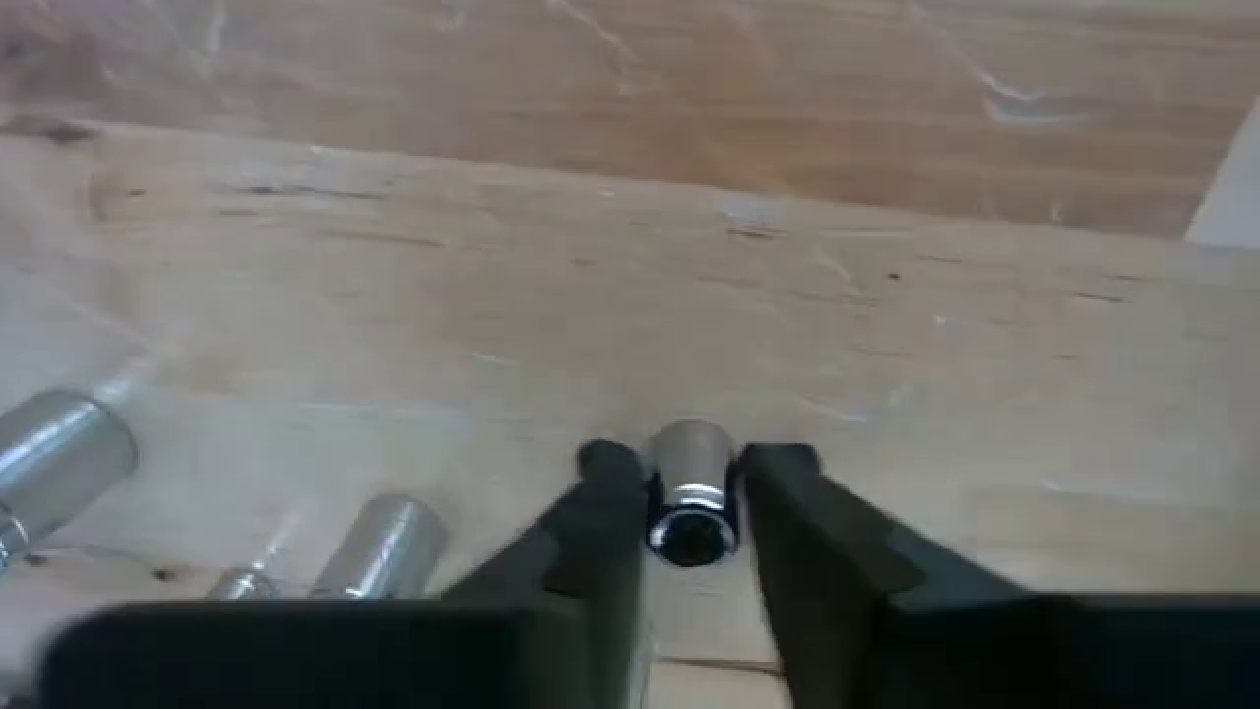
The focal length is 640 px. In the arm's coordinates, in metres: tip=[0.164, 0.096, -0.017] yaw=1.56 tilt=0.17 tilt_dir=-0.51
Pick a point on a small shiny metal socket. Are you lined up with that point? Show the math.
Small shiny metal socket: pixel (690, 516)
Spot straight below the gripper: (703, 464)
Gap right in the picture ≈ -0.002 m
Gap up in the picture ≈ 0.004 m
Picture right, in the arm's axes = (cos(yaw), sin(yaw)) = (cos(1.56), sin(1.56)) = (0.011, 1.000)
Picture up, in the arm's axes = (-sin(yaw), cos(yaw)) = (-1.000, 0.011)
Move = gap right × picture right + gap up × picture up = -0.002 × (0.011, 1.000) + 0.004 × (-1.000, 0.011) = (-0.004, -0.002) m
Target = tip + move = (0.164, 0.096) + (-0.004, -0.002) = (0.160, 0.094) m
Length of the move = √((-0.004)² + (-0.002)²) = 0.004 m
Lined up (within 0.02 m)? 0.004 < 0.02, so yes
